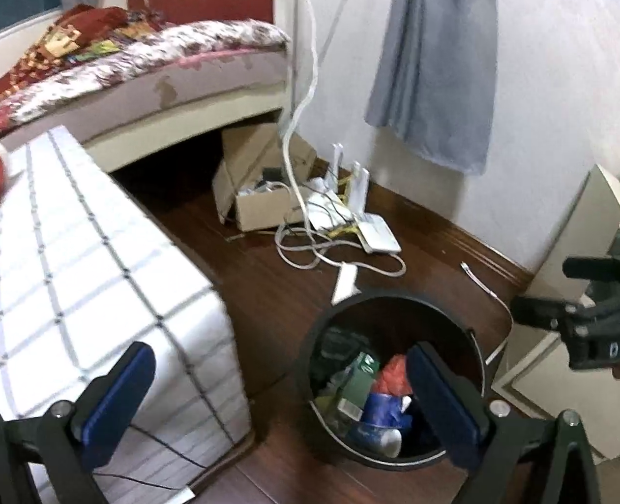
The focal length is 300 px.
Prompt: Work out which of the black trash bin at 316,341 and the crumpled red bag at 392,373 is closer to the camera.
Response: The black trash bin

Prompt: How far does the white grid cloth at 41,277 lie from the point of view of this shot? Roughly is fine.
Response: 13 cm

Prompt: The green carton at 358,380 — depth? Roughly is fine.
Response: 42 cm

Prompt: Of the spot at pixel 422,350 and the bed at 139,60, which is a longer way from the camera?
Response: The bed at 139,60

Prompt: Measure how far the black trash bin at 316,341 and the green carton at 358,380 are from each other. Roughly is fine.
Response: 14 cm

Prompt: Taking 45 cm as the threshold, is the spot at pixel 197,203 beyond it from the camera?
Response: Yep

